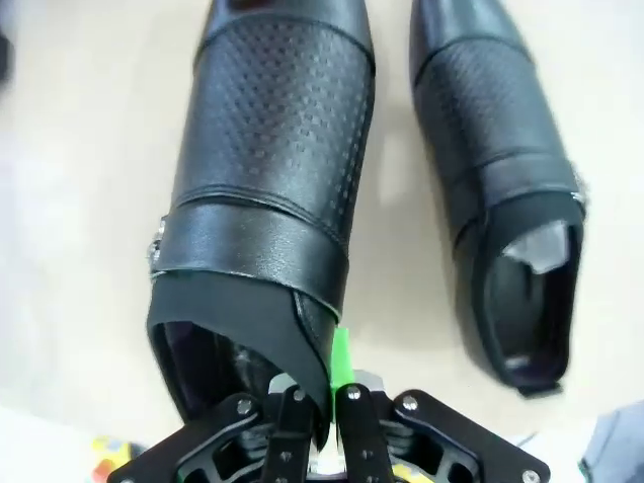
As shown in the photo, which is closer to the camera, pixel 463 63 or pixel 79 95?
pixel 463 63

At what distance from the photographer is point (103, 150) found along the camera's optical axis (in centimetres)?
25.0

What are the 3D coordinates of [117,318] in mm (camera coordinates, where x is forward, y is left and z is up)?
(287, 181, -68)

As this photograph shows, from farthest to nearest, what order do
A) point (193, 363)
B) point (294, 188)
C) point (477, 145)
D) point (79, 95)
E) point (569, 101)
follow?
point (79, 95), point (569, 101), point (477, 145), point (193, 363), point (294, 188)

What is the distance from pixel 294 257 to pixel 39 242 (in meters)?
0.313

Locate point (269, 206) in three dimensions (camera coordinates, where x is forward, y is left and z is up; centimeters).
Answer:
(10.5, 1.5, 1.0)

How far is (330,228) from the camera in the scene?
115 mm

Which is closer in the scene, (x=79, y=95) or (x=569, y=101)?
(x=569, y=101)

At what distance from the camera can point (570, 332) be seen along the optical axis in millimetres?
174

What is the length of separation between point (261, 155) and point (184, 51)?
0.180 metres

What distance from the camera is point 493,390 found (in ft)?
0.894

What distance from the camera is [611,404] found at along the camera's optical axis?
0.879ft

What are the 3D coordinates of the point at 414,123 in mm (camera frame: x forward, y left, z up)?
(228, -61, 78)

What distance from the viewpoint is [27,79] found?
0.237 meters

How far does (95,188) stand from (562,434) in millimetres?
656

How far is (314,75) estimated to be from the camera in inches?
4.57

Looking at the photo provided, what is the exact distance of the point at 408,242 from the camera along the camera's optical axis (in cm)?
24.9

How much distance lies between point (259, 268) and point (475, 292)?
0.117 meters

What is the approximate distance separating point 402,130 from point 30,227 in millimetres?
339

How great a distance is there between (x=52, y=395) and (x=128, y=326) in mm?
191

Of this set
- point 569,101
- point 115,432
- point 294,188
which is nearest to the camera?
point 294,188

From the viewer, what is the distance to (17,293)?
296 millimetres

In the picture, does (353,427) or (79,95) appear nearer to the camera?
(353,427)
